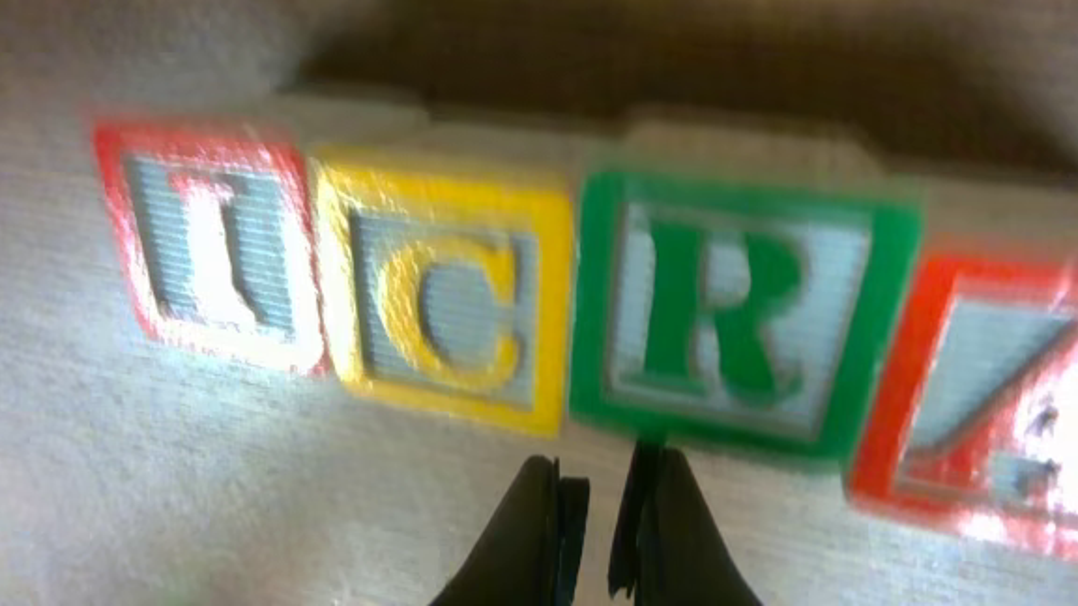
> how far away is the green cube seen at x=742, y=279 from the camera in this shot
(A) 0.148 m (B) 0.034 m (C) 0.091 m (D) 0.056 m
D
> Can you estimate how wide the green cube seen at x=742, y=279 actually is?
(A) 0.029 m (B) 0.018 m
A
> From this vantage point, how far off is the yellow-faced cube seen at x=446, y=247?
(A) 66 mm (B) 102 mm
A
